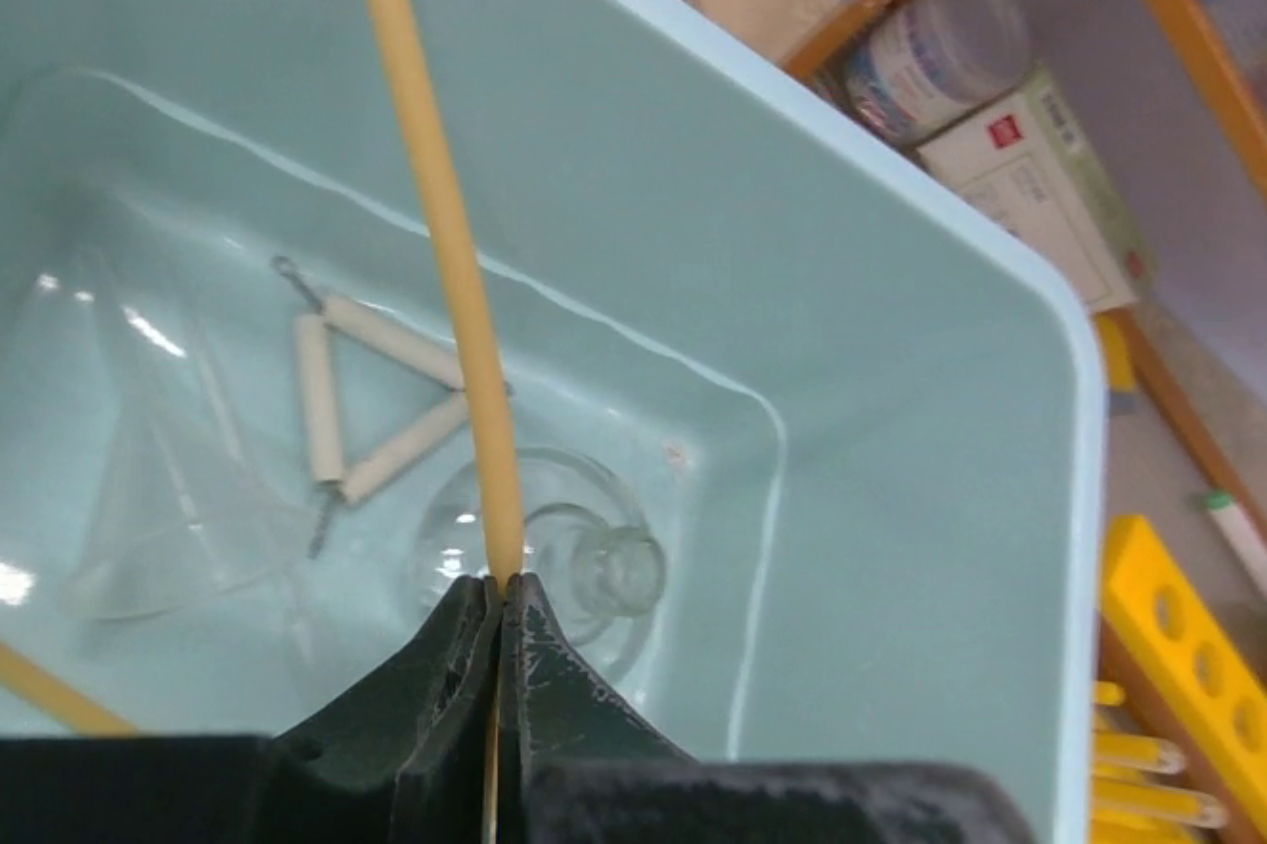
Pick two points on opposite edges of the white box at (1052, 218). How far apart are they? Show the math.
Physical span ~ 10.9 cm
Opposite edges: (981, 111), (1111, 307)
Span in the image = sqrt((1111 - 981)**2 + (307 - 111)**2) = 235 px
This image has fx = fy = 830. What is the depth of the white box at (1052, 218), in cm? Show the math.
Distance = focal length * physical span / span in the image = 830 * 10.9 / 235 = 38.5 cm
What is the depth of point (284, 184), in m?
0.236
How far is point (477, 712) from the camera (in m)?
0.088
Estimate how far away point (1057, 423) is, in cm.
21.3
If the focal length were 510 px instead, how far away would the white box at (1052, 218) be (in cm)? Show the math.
Distance = focal length * physical span / span in the image = 510 * 10.9 / 235 = 23.7 cm
